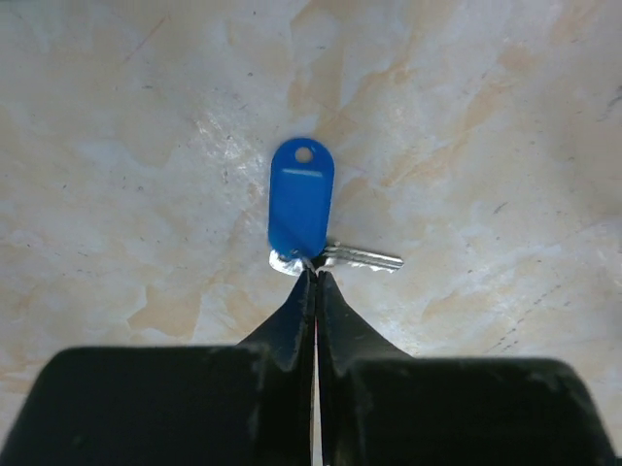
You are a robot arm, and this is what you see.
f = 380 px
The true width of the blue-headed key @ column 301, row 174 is 22 millimeters.
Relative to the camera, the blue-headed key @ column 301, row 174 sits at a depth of 130 millimeters.
